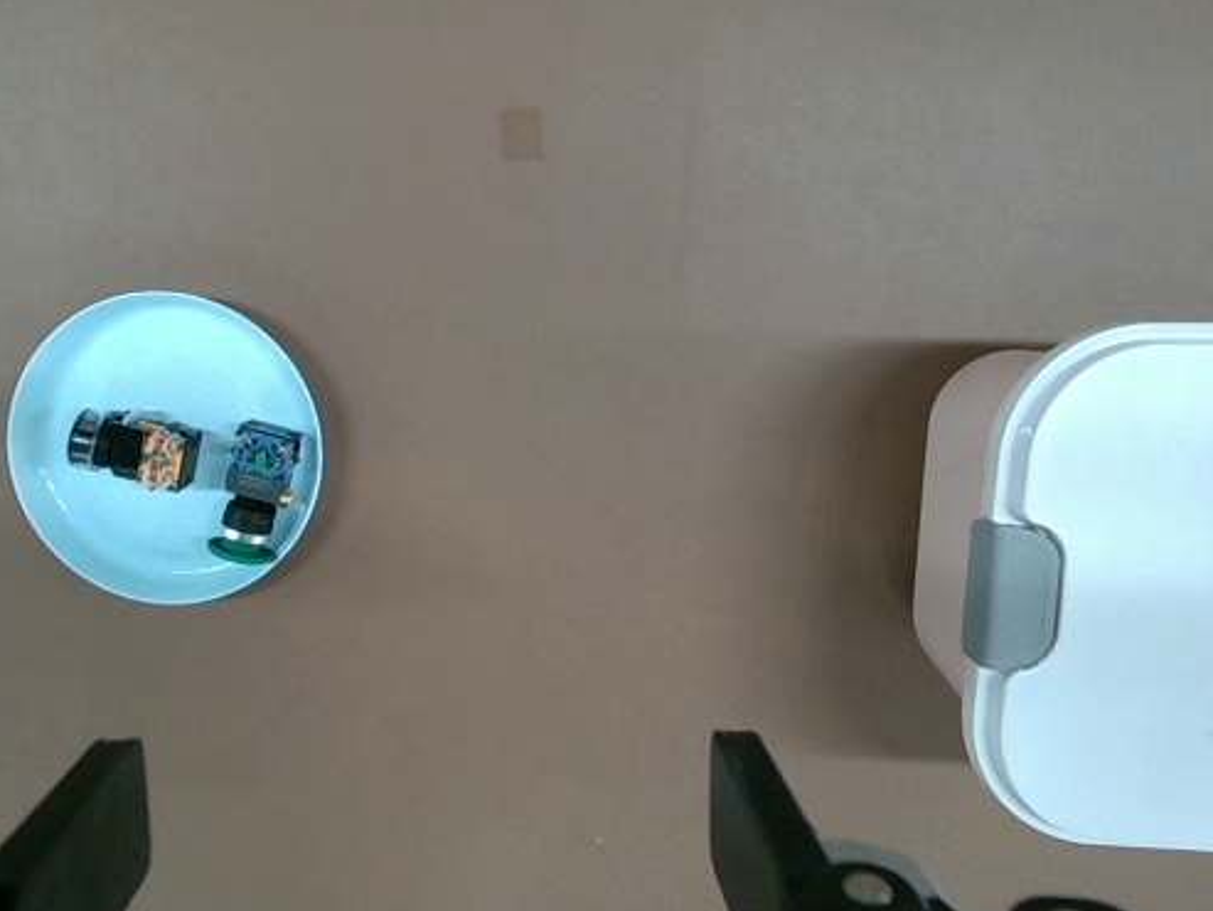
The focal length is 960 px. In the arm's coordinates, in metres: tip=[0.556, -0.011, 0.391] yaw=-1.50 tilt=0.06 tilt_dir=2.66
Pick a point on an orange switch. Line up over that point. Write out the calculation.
Orange switch: pixel (139, 451)
Spot straight below the gripper: (500, 402)
Offset right in the image ≈ -0.205 m
Offset up in the image ≈ -0.021 m
Image right, in the arm's axes = (cos(yaw), sin(yaw)) = (cos(-1.50), sin(-1.50)) = (0.071, -0.997)
Image up, in the arm's axes = (-sin(yaw), cos(yaw)) = (0.997, 0.071)
Move = offset right · image right + offset up · image up = -0.205 · (0.071, -0.997) + (-0.021) · (0.997, 0.071) = (-0.035, 0.203) m
Target = tip + move = (0.556, -0.011) + (-0.035, 0.203) = (0.521, 0.192) m
Length of the move = √((-0.035)² + 0.203²) = 0.206 m
Lined up to begin with (within 0.02 m)? 0.206 ≥ 0.02, so no
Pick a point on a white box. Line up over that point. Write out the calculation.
White box: pixel (1140, 606)
Spot straight below the gripper: (500, 402)
Offset right in the image ≈ 0.284 m
Offset up in the image ≈ -0.070 m
Image right, in the arm's axes = (cos(yaw), sin(yaw)) = (cos(-1.50), sin(-1.50)) = (0.071, -0.997)
Image up, in the arm's axes = (-sin(yaw), cos(yaw)) = (0.997, 0.071)
Move = offset right · image right + offset up · image up = 0.284 · (0.071, -0.997) + (-0.070) · (0.997, 0.071) = (-0.050, -0.288) m
Target = tip + move = (0.556, -0.011) + (-0.050, -0.288) = (0.506, -0.299) m
Length of the move = √((-0.050)² + (-0.288)²) = 0.292 m
Lined up to begin with (within 0.02 m)? 0.292 ≥ 0.02, so no
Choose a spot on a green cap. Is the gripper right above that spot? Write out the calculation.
Green cap: pixel (259, 483)
Spot straight below the gripper: (500, 402)
Offset right in the image ≈ -0.136 m
Offset up in the image ≈ -0.040 m
Image right, in the arm's axes = (cos(yaw), sin(yaw)) = (cos(-1.50), sin(-1.50)) = (0.071, -0.997)
Image up, in the arm's axes = (-sin(yaw), cos(yaw)) = (0.997, 0.071)
Move = offset right · image right + offset up · image up = -0.136 · (0.071, -0.997) + (-0.040) · (0.997, 0.071) = (-0.050, 0.133) m
Target = tip + move = (0.556, -0.011) + (-0.050, 0.133) = (0.506, 0.122) m
Length of the move = √((-0.050)² + 0.133²) = 0.142 m
Lined up (within 0.02 m)? 0.142 ≥ 0.02, so no
